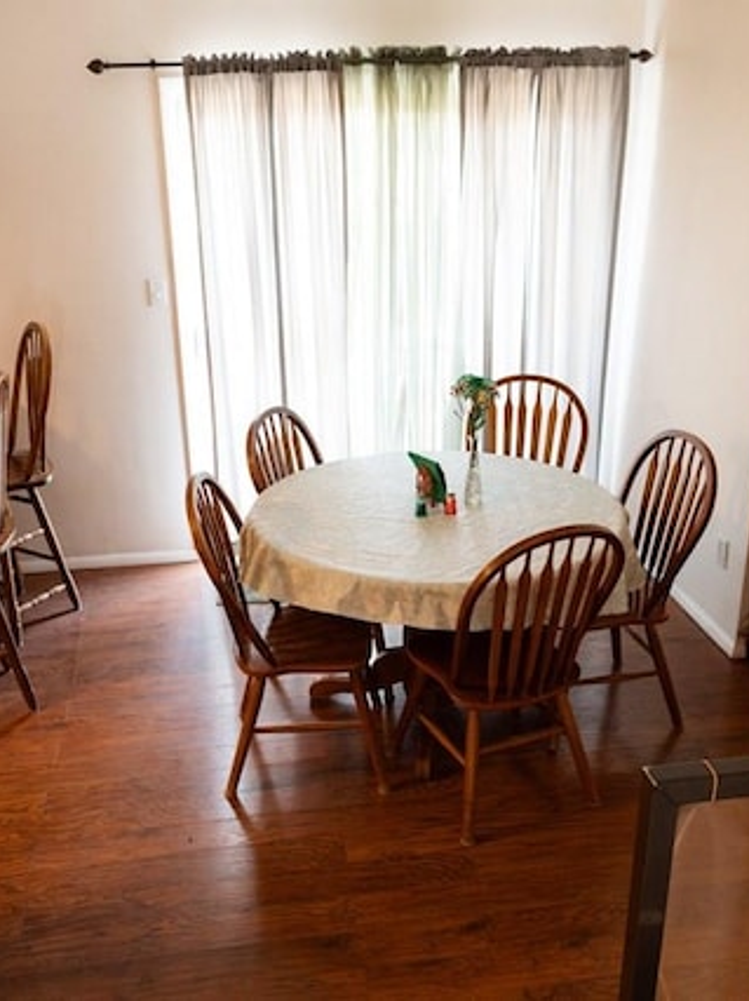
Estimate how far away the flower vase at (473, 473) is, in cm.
315.8
